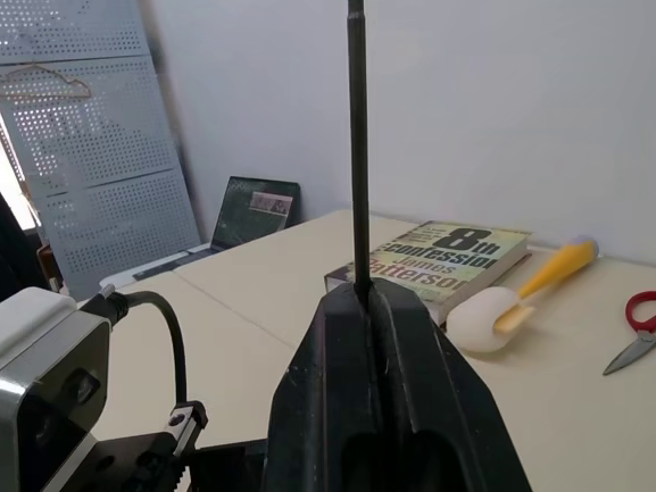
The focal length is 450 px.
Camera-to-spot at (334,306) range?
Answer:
about 8.1 cm
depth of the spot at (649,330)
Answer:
about 41.3 cm
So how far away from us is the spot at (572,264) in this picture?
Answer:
about 53.0 cm
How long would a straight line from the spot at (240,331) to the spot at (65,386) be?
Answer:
about 42.4 cm
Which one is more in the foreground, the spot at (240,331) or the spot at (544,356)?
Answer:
the spot at (544,356)
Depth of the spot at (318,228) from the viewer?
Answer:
about 91.4 cm
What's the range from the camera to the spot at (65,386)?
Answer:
about 12.8 cm
